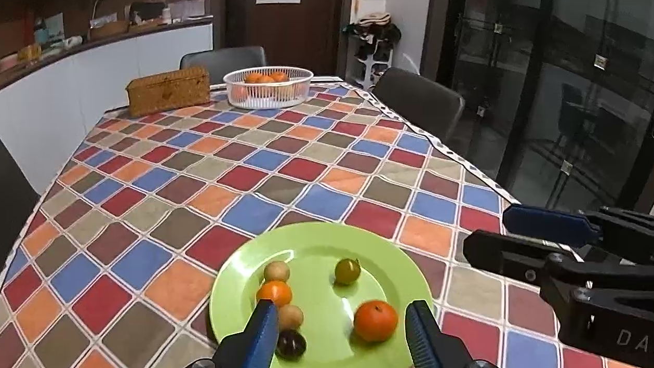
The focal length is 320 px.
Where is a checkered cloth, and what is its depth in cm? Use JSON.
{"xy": [107, 282], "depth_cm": 30.6}
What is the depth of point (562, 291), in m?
0.08
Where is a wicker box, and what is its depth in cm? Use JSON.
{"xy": [185, 88], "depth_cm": 77.9}
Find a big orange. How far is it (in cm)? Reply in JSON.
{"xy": [375, 317], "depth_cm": 27.0}
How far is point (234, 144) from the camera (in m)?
0.60
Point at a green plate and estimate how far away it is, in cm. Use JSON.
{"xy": [338, 367], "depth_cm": 25.5}
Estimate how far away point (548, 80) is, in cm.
110.2
